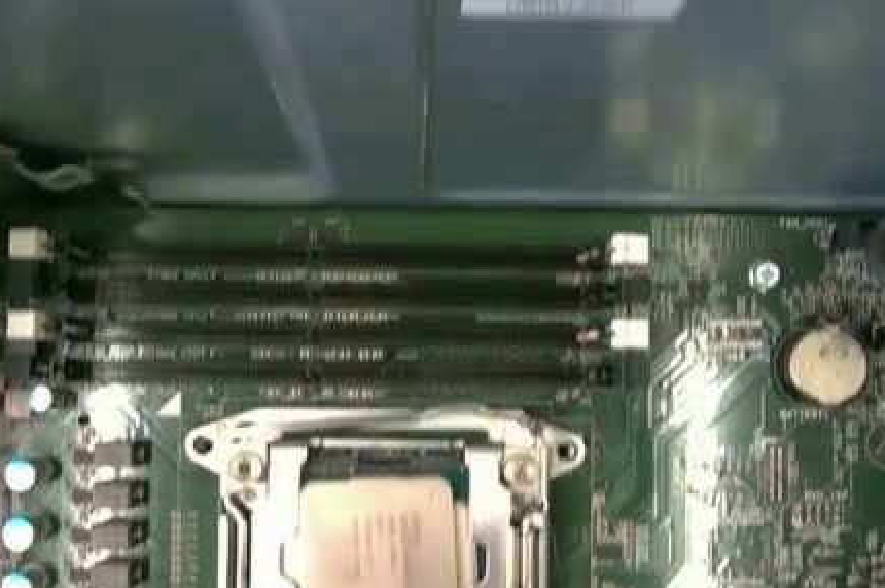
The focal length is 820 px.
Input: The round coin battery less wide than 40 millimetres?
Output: yes
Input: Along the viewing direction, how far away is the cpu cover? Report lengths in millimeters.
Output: 204 millimetres
